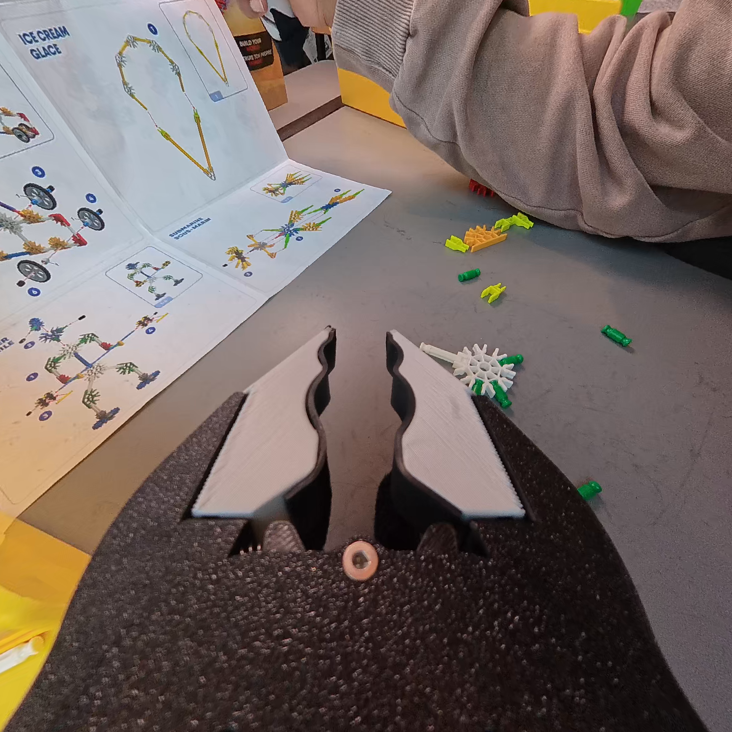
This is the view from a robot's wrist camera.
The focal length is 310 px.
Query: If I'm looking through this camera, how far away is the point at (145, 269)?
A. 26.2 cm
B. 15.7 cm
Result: A
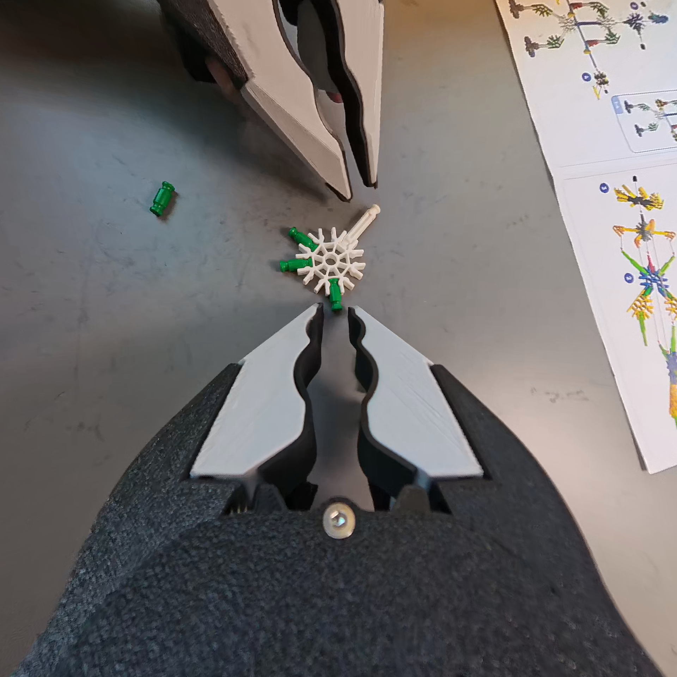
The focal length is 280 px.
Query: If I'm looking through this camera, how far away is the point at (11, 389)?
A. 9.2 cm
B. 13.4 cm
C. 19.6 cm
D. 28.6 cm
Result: B
